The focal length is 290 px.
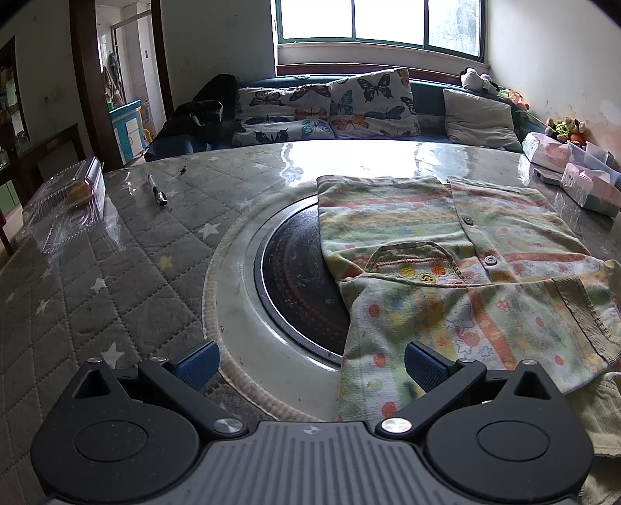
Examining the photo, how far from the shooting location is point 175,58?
1426 millimetres

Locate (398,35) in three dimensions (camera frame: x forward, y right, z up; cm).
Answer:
(192.1, 80.6, 221.7)

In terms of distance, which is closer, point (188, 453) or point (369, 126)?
point (188, 453)

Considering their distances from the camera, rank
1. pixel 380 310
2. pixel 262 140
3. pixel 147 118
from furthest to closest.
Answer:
1. pixel 147 118
2. pixel 262 140
3. pixel 380 310

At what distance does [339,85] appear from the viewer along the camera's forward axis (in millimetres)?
1514

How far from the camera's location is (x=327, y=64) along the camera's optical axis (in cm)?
180.3

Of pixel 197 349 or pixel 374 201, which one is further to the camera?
pixel 374 201

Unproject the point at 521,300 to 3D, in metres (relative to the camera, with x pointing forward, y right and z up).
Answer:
(0.173, 0.155, -0.020)

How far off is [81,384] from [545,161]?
754mm

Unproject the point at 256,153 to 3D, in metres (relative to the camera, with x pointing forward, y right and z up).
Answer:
(0.458, -0.096, 0.205)

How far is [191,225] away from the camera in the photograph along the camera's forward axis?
293 millimetres

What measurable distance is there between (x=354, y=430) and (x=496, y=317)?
0.525 feet

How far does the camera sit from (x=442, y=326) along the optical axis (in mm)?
176

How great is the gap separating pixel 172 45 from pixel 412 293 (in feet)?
7.321

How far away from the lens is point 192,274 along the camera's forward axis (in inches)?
9.25

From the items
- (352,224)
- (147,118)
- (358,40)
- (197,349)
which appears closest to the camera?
(197,349)

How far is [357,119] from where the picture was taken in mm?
1577

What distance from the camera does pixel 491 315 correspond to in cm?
17.1

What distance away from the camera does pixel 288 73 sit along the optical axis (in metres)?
1.808

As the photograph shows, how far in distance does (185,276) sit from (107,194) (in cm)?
32.7

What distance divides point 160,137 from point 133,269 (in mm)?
1279

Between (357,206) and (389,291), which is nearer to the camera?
(389,291)

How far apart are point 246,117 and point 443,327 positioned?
178.4cm
